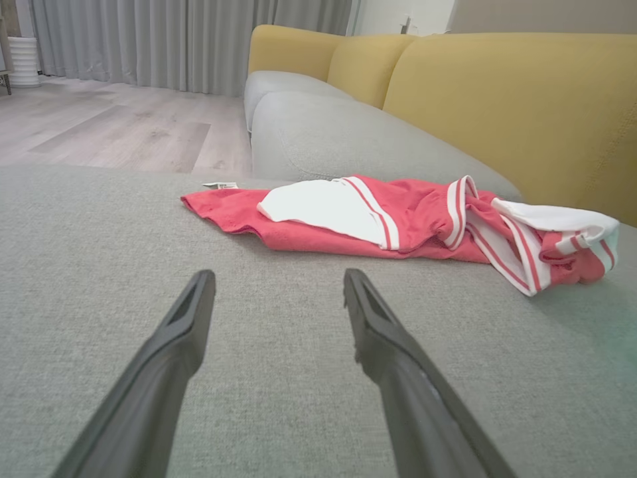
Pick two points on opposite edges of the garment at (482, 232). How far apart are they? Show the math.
True size ≈ 33.1 cm
Edge pixels: (243, 189), (615, 257)
Size in pixels = √((615 − 243)² + (257 − 189)²) = 378 px
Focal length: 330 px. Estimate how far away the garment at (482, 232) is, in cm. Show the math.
Distance = focal length × true size ÷ size in pixels = 330 × 33.1 ÷ 378 = 28.9 cm
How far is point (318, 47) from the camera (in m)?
2.47
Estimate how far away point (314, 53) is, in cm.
249.0
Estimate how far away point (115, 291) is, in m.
0.21
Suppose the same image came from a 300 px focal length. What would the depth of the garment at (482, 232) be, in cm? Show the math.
Distance = focal length × true size ÷ size in pixels = 300 × 33.1 ÷ 378 = 26.3 cm
